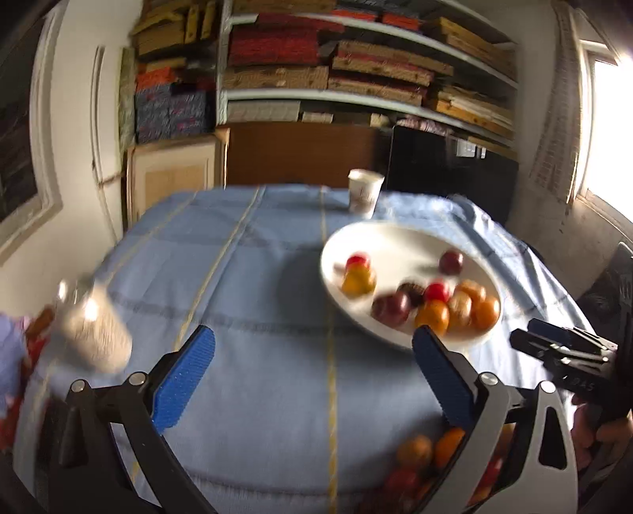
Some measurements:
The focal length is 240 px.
camera-to-spot at pixel (237, 218) distance (centimeters) ... 45.1
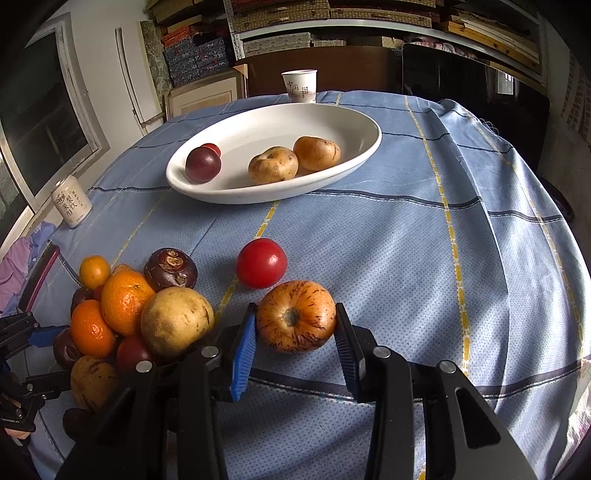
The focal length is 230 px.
camera-to-spot at pixel (328, 64) distance (centimeters) ... 88.5
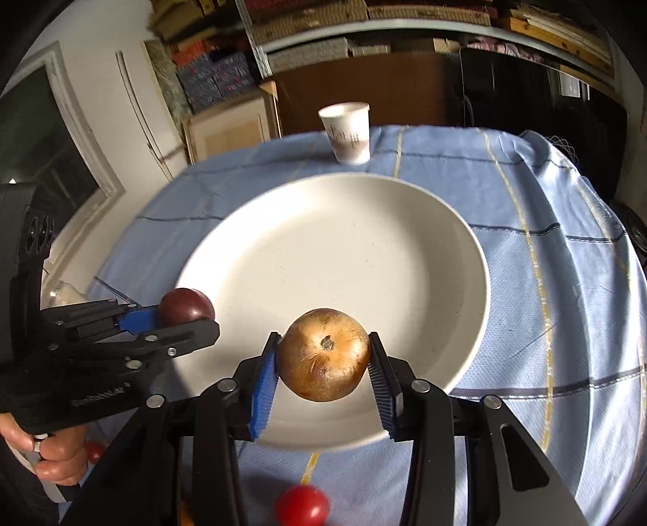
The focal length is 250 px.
camera-to-white paper cup at (347, 131) distance (centimeters) ... 30.1
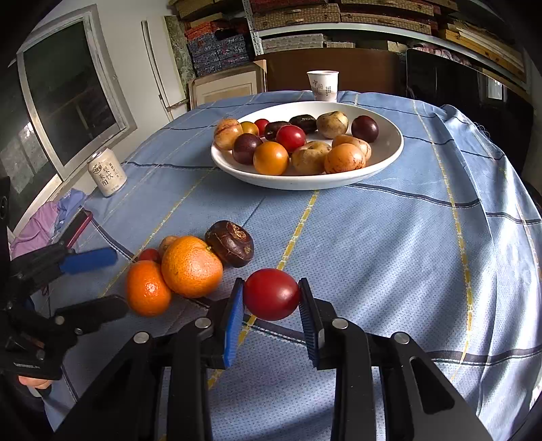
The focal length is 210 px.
camera-to-drink can at (106, 172) distance (centimeters) ... 29.1
